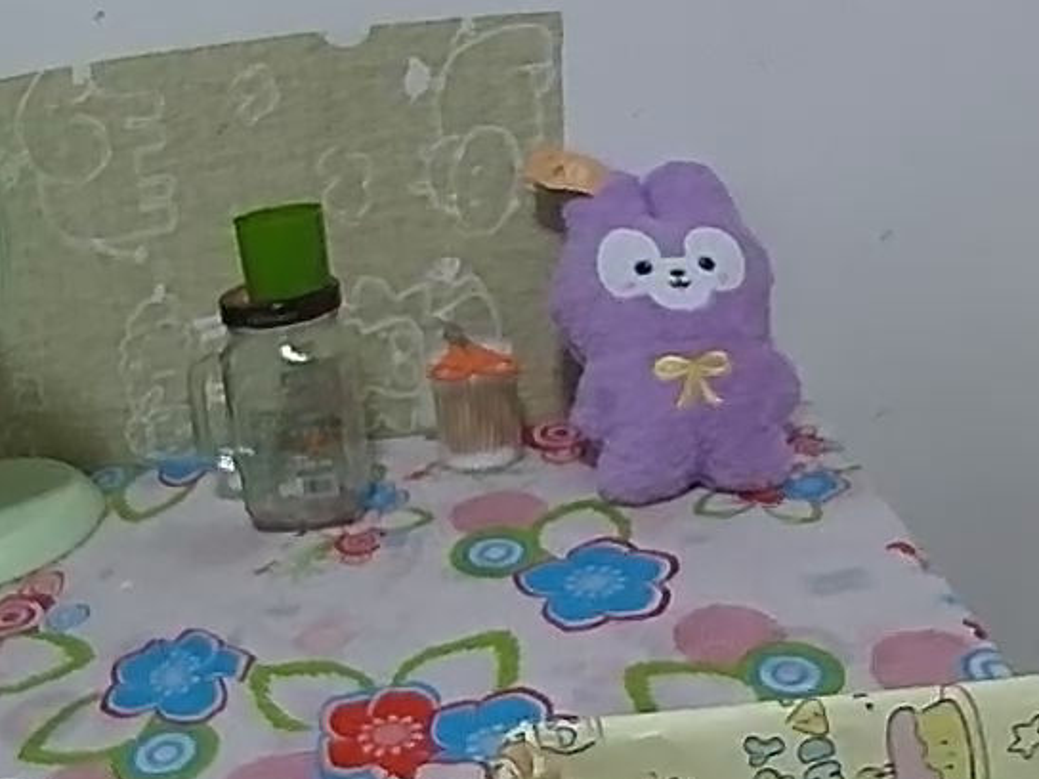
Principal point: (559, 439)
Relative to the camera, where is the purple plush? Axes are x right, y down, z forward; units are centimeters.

[6.6, -11.2, 70.9]

